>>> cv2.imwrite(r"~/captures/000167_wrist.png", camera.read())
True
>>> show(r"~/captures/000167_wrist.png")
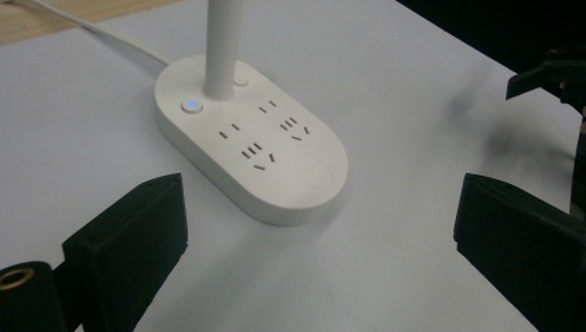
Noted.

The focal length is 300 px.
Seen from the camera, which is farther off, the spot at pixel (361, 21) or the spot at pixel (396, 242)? The spot at pixel (361, 21), by depth.
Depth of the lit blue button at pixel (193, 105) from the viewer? About 0.23 m.
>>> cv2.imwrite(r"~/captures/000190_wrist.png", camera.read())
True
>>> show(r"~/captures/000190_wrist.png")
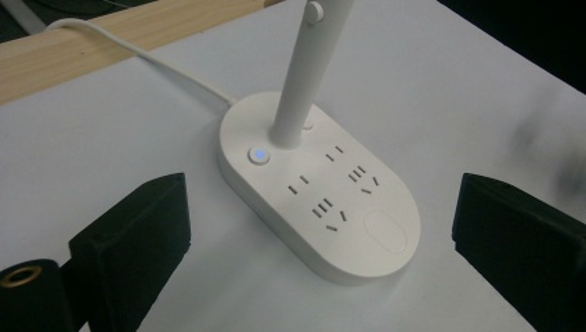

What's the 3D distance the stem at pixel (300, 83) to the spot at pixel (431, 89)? Looks like 0.26 m.
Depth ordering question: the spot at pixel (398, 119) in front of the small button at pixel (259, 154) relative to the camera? nope
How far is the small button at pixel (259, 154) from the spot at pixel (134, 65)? The distance is about 0.16 m.
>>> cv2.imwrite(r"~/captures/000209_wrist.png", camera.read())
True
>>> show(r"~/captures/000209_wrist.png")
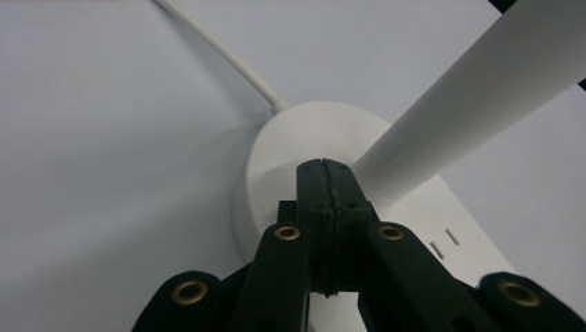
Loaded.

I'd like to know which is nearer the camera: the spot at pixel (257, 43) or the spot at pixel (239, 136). The spot at pixel (239, 136), I think.
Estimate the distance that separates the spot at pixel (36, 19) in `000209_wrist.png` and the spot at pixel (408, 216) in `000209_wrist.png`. Just about 0.20 m.
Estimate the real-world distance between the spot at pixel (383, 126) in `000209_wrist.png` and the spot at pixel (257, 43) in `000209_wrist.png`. About 0.10 m, straight-line.
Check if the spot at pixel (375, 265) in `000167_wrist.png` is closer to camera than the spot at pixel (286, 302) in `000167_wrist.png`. nope
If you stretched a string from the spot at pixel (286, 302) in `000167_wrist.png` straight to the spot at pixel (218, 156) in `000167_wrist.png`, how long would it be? The distance is about 0.11 m.
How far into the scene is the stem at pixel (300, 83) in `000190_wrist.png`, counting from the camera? I'd say 0.18 m.
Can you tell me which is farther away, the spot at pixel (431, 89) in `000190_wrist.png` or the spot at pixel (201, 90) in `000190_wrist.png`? The spot at pixel (431, 89) in `000190_wrist.png` is deeper.
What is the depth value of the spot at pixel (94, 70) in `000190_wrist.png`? Looks like 0.30 m.
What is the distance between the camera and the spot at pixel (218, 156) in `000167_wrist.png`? I'd say 0.22 m.
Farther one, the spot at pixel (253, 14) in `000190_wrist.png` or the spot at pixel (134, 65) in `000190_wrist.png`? The spot at pixel (253, 14) in `000190_wrist.png`, it's more distant.
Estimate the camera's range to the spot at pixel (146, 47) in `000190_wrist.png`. Approximately 0.33 m.
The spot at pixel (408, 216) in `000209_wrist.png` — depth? Somewhere near 0.13 m.
